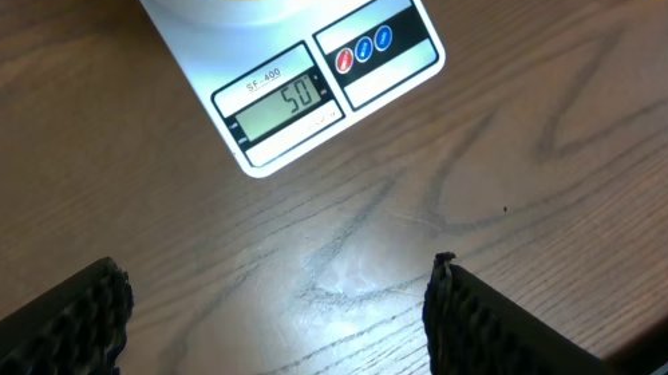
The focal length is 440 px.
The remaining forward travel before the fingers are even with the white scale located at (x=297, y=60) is 19.1cm.
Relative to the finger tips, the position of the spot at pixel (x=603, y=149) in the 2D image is higher.
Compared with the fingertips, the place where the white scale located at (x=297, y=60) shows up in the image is higher.
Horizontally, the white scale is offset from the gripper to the right.
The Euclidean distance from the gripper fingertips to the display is 18.5cm.
